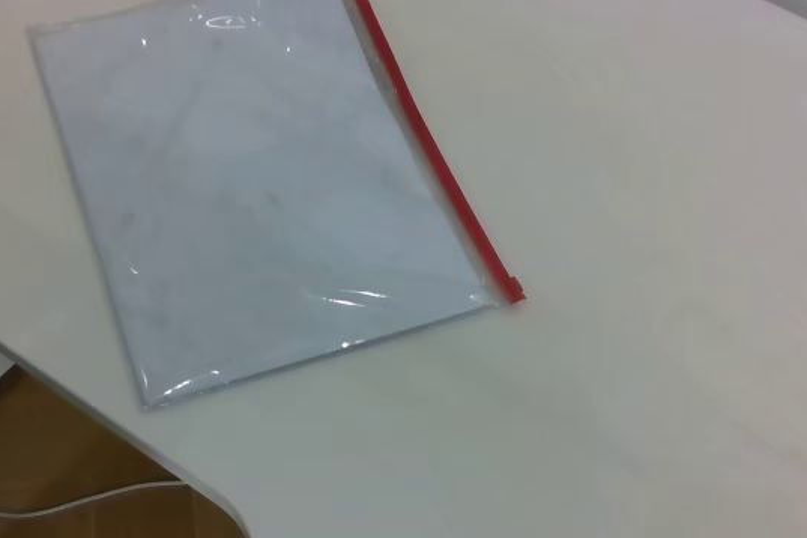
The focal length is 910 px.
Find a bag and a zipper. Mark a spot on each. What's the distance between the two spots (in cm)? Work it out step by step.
Bag: at (259, 194), depth ≈ 59.3 cm
Zipper: at (438, 164), depth ≈ 61.0 cm
Difference in the image plane ≈ 12.0 cm
Depth difference = 61.0 - 59.3 = 1.7 cm
Total distance = √(difference in the image plane² + depth difference²) = √(12.0² + 1.7²) = 12.1 cm
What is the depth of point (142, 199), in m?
0.588
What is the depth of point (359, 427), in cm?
51.6
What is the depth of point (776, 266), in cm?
58.3
